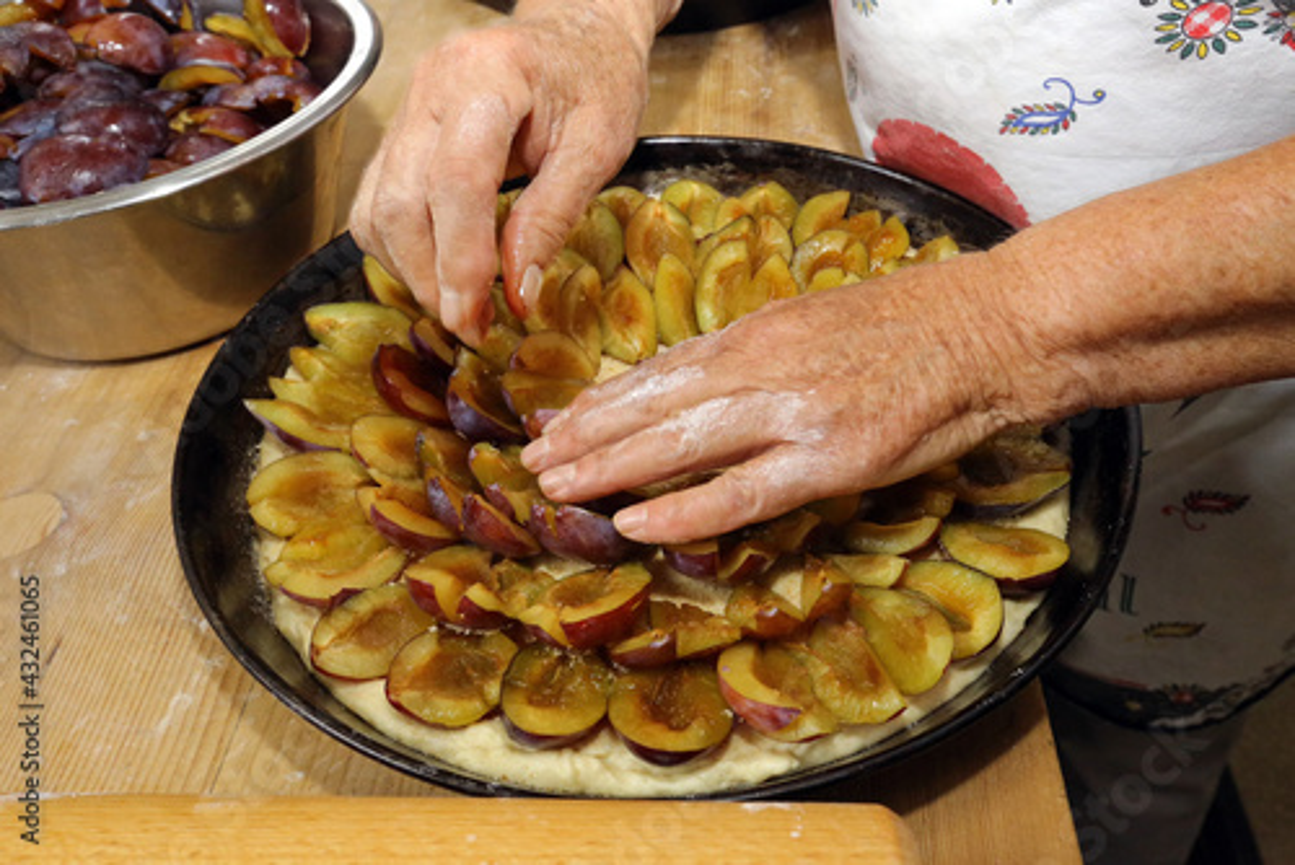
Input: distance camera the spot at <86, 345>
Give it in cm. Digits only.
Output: 68.6
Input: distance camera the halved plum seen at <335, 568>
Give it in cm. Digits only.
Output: 55.6
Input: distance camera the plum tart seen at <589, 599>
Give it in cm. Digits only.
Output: 53.2
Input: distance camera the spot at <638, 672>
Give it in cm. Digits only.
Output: 51.8
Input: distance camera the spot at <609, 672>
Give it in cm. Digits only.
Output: 52.1
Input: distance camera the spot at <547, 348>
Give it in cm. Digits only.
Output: 60.2
